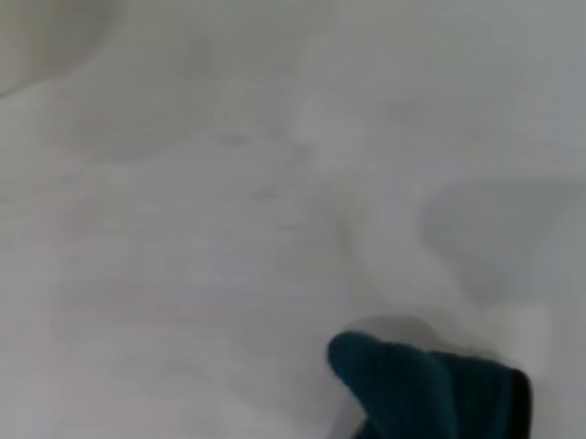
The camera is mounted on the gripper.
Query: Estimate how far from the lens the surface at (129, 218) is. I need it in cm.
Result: 23.3 cm.
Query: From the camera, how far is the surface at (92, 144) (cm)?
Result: 23.9 cm.
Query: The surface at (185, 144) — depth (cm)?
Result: 23.8 cm.
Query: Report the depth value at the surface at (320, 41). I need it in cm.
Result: 24.4 cm.
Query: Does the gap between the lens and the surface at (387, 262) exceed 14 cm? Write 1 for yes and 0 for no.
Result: 1
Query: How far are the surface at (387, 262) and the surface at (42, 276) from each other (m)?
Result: 0.143 m.
